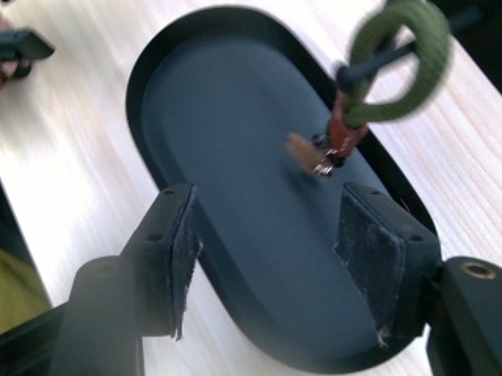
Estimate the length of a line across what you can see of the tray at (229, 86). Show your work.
Real size ≈ 30.0 cm
Edges: (170, 26), (390, 356)
Size in the image = √((390 − 170)² + (356 − 26)²) = 397 px
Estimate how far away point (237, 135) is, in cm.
28.5
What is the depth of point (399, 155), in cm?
26.8
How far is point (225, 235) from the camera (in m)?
0.273
